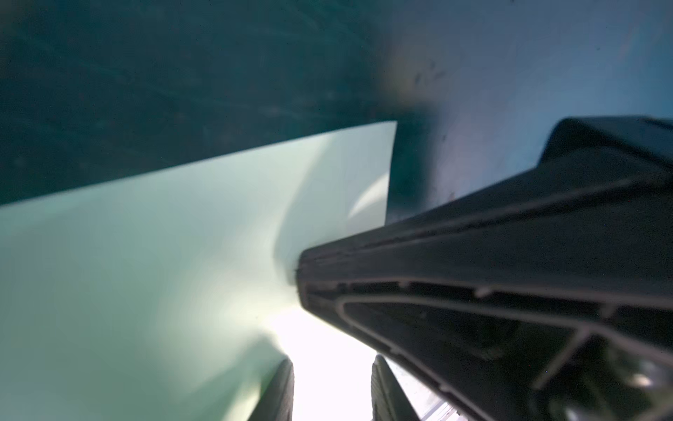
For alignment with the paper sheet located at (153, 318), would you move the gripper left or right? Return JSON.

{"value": "left"}

